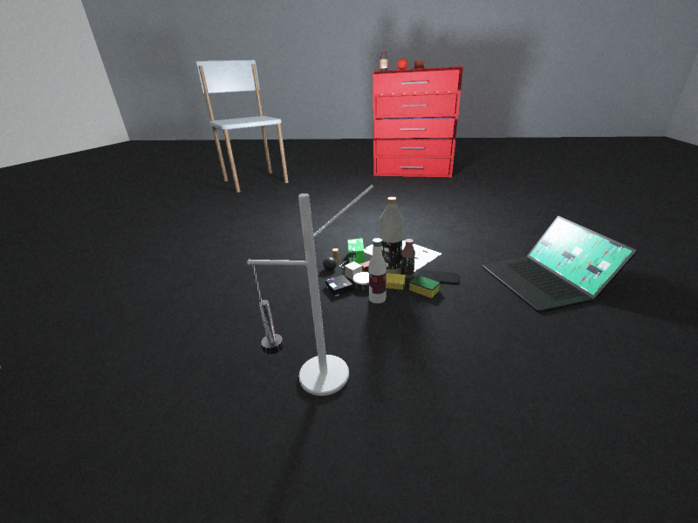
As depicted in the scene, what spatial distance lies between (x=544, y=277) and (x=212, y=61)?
99.55 inches

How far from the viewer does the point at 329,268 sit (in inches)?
53.14

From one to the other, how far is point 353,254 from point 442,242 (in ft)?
1.524

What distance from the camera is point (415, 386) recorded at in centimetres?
84.6

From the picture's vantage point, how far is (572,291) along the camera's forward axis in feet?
3.783

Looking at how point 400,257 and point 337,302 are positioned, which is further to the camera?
point 400,257

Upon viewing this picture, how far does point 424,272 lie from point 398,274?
10.6cm

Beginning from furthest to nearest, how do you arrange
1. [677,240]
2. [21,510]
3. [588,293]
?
[677,240] > [588,293] > [21,510]

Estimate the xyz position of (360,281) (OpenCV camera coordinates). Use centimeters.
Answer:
(4.4, 7.3, 123.1)

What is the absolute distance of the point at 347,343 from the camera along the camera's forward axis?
993mm

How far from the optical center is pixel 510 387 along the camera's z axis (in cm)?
83.1

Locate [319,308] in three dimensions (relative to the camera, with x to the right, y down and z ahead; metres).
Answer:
(-0.068, 0.109, 0.774)

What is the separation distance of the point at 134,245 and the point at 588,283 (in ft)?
6.555

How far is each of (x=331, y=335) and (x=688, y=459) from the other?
83.7 centimetres

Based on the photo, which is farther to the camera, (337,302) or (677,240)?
(677,240)

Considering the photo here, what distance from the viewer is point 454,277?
1.273 meters

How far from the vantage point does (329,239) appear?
1649 millimetres

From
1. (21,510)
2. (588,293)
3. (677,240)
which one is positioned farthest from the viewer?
(677,240)

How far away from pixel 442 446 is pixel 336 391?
0.274 m

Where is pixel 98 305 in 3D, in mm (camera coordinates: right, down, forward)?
(-930, 163, 1231)

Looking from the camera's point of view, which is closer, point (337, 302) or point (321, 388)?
point (321, 388)

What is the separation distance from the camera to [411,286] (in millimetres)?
1210

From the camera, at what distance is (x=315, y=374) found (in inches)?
34.56
